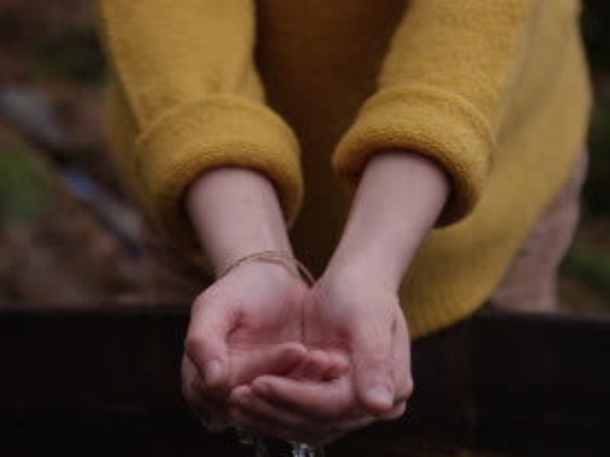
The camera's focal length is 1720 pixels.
Input: what is distance of the sweater cuff at <209, 149> to the camera
Output: The camera is 4.2 ft from the sweater cuff at <209, 149>.
Input: The thin bracelet is how far from the camera?
Output: Estimated at 4.0 ft.
Input: For this image, determine the depth of the surface at <52, 387>.
Output: Roughly 5.0 ft from the viewpoint.
Input: Check which of the surface at <460, 327> and the surface at <442, 125> is farther from the camera.
Output: It would be the surface at <460, 327>.
Input: What's the as-the-crow-flies distance from the thin bracelet at <273, 258> to the sweater cuff at <209, 149>?
Output: Roughly 0.4 ft in a straight line.
Input: What distance separates the surface at <183, 118> from the camera?
Output: Roughly 4.3 ft from the viewpoint.
Input: distance from the surface at <460, 327> to the surface at <183, 118>?
Output: Straight line: 1.1 ft.
